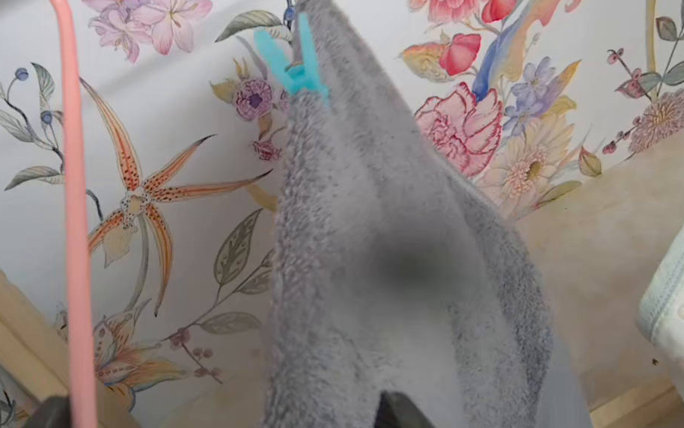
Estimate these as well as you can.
1. Could you estimate how far the spot at [198, 340] is from the camera? Tell me briefly.
About 21.8 inches from the camera.
2. Give an estimate of the distance between the spot at [579, 304] and the spot at [555, 77]. Tell me briefly.
About 8.6 inches.
3. Depth estimate for the spot at [555, 77], please. Answer in a sentence.
It's roughly 22.7 inches from the lens.
4. Less than 50 inches from the camera: is that where the spot at [655, 13] is? Answer yes or no.
Yes.
5. Looking at this photo, what's the depth of the spot at [579, 304]? Tell me briefly.
About 23.4 inches.
6. What's the spatial distance between the spot at [198, 340] and the spot at [655, 13]? Answer in a sentence.
My estimate is 23.0 inches.
7. Estimate how far from the lens the spot at [586, 252] is. Answer in a sentence.
It's 24.9 inches away.
